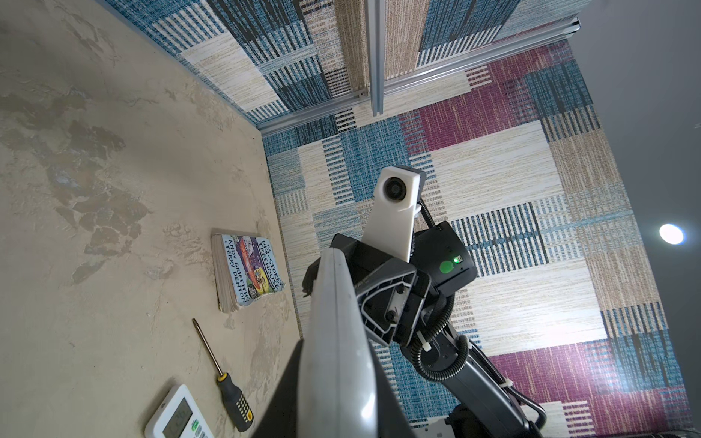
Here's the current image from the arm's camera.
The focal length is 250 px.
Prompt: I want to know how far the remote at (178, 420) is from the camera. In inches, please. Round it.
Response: Depth: 12 in.

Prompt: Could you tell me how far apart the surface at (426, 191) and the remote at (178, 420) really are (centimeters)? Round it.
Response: It's about 70 cm.

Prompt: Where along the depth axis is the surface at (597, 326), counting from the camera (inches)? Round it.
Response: I'd estimate 28 in.

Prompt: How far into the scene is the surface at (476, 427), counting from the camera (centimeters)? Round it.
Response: Its depth is about 42 cm.

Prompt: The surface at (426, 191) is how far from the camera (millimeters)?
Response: That's 765 mm.

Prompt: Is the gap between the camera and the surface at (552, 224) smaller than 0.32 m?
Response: No

